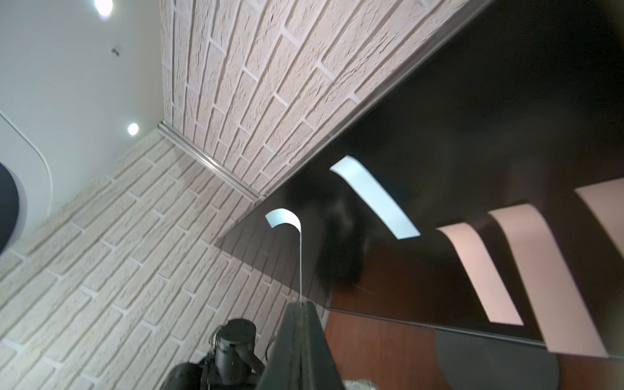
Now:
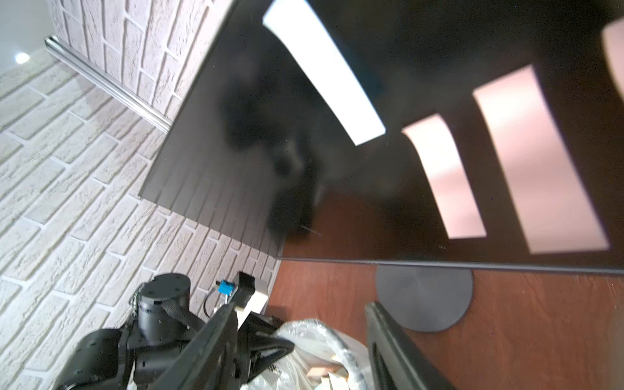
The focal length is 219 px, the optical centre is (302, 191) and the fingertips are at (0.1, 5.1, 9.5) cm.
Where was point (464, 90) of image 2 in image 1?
[484, 207]
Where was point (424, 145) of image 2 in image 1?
[458, 241]
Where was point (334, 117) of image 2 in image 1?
[377, 215]
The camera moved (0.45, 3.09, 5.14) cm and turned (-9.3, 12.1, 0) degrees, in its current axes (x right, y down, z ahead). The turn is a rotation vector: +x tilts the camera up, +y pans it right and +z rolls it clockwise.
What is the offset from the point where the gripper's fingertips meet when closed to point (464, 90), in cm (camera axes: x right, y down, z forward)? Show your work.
Match in image 1: (484, 207)
Lens distortion: small, but non-square pixels can throw off triangulation
Depth ≈ 10.4 cm
Right of the camera ≈ 7.7 cm
Down from the camera ≈ -4.5 cm
Offset = (right, down, depth) − fingertips = (7.7, -4.5, 10.4) − (0.1, 5.1, 9.5) = (7.6, -9.6, 0.9) cm
Between the fingers? no
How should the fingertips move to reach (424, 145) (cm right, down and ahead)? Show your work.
Match in image 1: (458, 241)
Lens distortion: small, but non-square pixels can throw off triangulation
Depth ≈ 13.8 cm
Right of the camera ≈ 7.7 cm
Down from the camera ≈ -2.7 cm
Offset = (right, down, depth) − fingertips = (7.7, -2.7, 13.8) − (0.1, 5.1, 9.5) = (7.6, -7.8, 4.3) cm
Between the fingers? no
